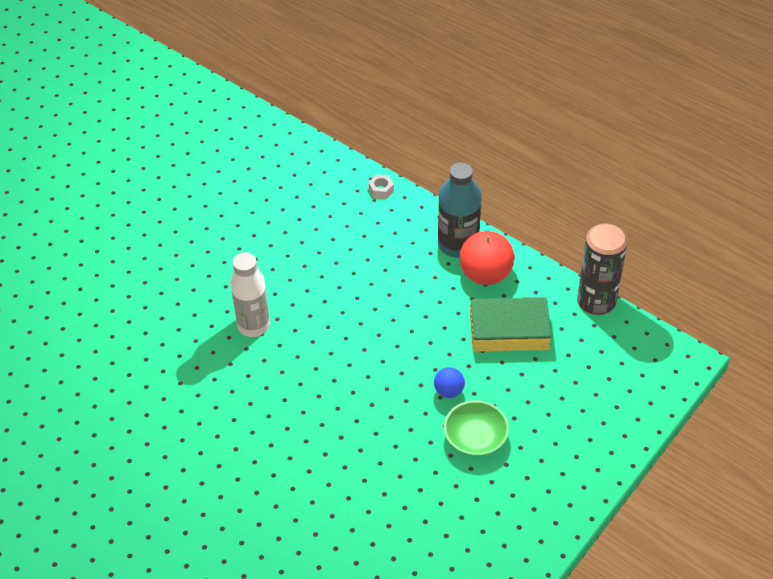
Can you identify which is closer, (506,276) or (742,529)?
(506,276)

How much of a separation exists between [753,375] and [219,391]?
1.35 meters

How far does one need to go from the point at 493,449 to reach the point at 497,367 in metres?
0.14

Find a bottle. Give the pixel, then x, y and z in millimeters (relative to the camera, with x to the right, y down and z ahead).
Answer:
(458, 209), at (97, -108, 1833)

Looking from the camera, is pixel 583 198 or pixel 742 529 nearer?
pixel 742 529

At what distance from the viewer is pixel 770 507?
2.54m

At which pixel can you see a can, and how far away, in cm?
(601, 268), 176.4 cm

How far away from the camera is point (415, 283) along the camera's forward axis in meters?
1.88

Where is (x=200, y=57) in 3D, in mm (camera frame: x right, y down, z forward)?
(-456, -571, 3352)

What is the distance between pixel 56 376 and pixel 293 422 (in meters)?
0.32

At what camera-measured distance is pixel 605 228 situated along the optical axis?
5.784 ft

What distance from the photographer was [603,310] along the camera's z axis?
6.004ft

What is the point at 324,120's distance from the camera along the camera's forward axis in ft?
10.52

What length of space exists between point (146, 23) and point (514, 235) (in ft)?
3.73

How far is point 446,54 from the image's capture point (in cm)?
334.7

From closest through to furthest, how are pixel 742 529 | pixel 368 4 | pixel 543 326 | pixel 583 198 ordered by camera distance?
pixel 543 326 < pixel 742 529 < pixel 583 198 < pixel 368 4

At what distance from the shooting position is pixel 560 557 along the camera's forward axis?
1615mm

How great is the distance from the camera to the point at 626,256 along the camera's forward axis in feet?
9.61

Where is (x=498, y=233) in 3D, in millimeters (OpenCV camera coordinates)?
(152, -76, 1858)
